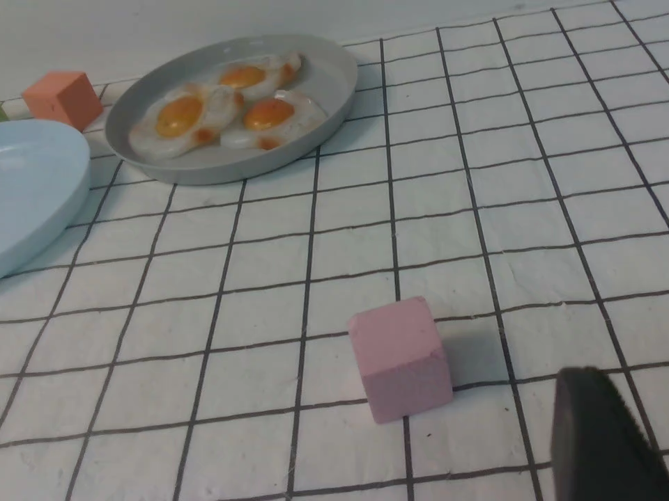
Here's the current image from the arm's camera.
**Question:** I'm about to grab the pink cube. How wide is it?
(A) 34 millimeters
(B) 21 millimeters
**Answer:** A

